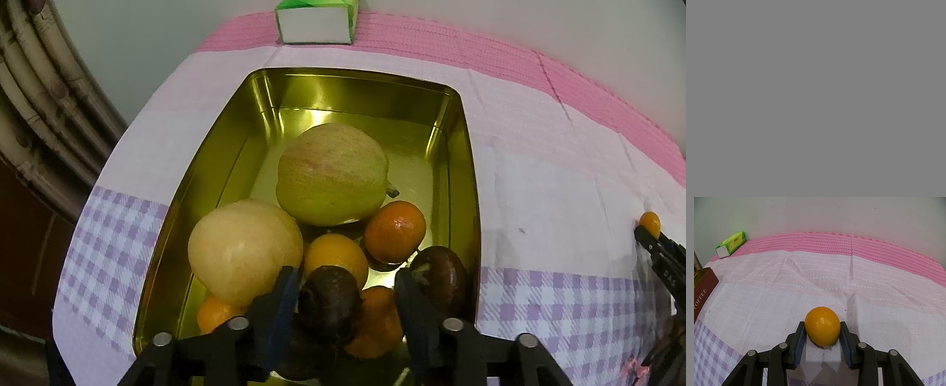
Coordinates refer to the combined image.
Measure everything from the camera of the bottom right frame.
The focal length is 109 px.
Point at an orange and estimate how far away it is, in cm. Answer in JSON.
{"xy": [822, 327], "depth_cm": 9.7}
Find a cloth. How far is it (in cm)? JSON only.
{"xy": [875, 292], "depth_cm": 15.8}
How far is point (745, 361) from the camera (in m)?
0.053
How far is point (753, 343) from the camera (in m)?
0.108
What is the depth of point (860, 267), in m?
0.198
